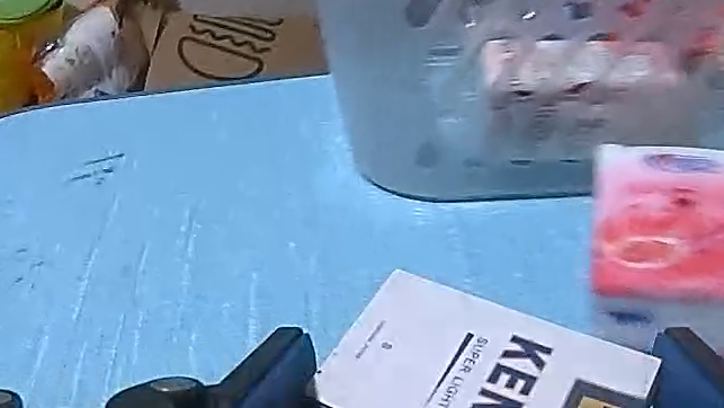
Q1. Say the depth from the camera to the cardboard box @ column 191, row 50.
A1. It's roughly 98.2 centimeters from the lens.

